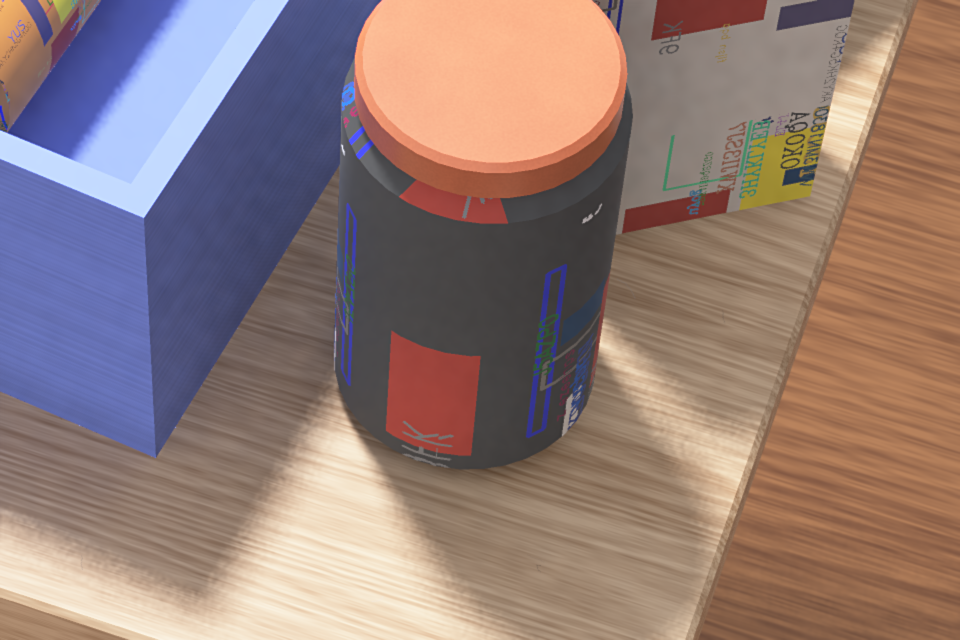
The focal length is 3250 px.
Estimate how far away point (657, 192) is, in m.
1.017
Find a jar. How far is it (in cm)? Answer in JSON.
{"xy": [477, 222], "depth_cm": 87.0}
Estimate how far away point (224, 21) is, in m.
1.069
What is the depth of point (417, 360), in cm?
92.9
